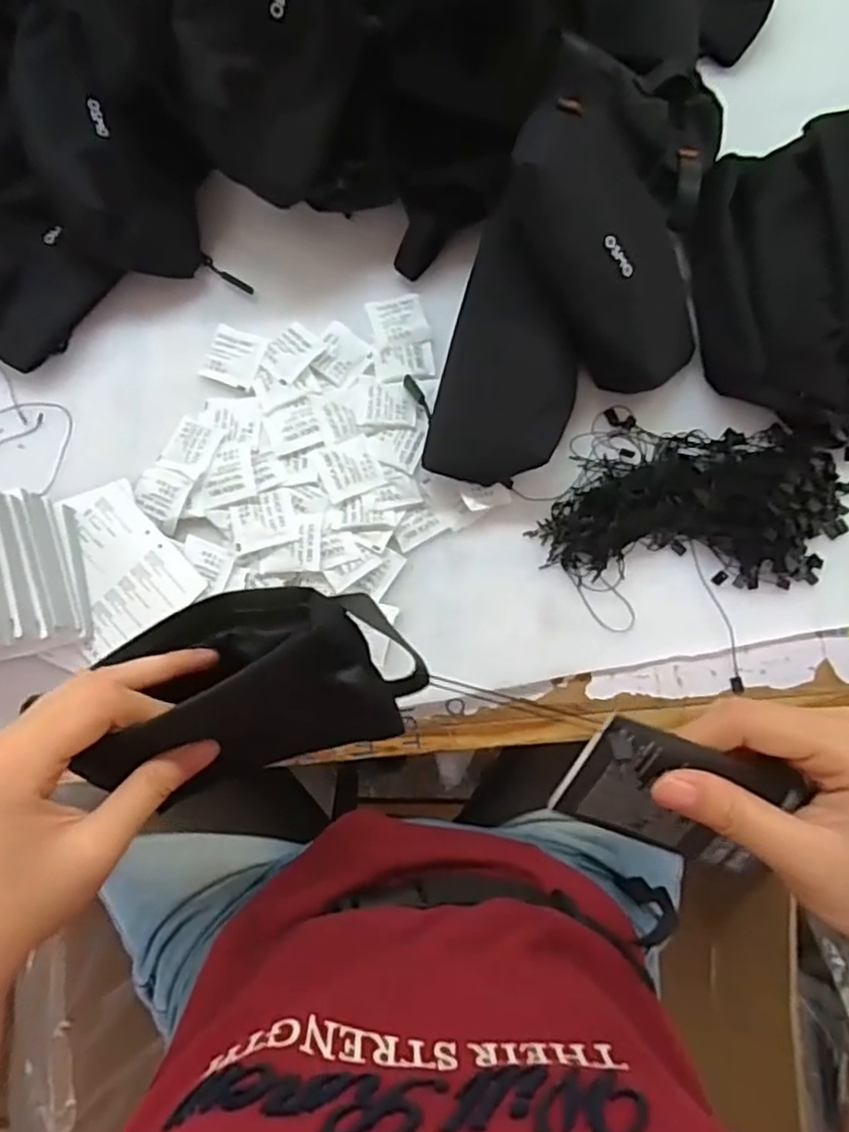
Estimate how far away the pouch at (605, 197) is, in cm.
43.0
